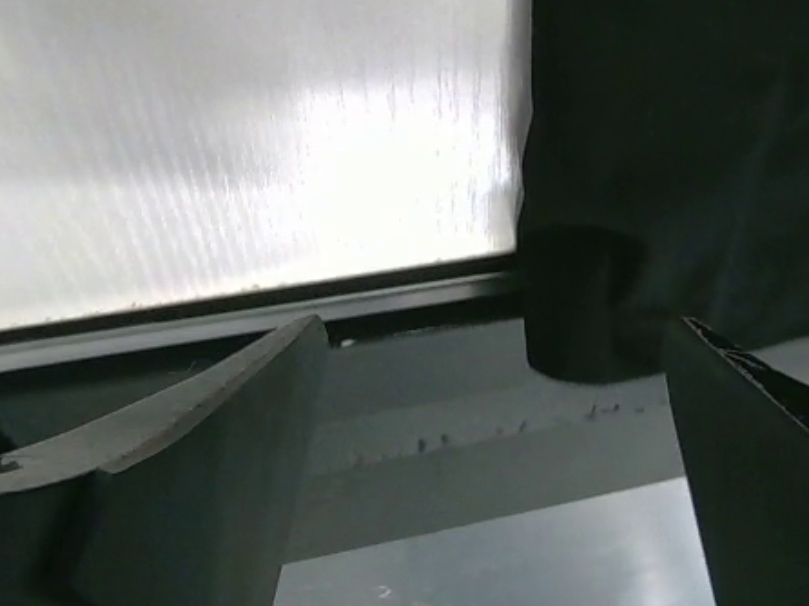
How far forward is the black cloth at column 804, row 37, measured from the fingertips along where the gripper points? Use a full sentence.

Looking down the gripper's axis, the fingertips are behind the black cloth at column 804, row 37 by 7 centimetres.

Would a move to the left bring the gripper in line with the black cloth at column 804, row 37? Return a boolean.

false

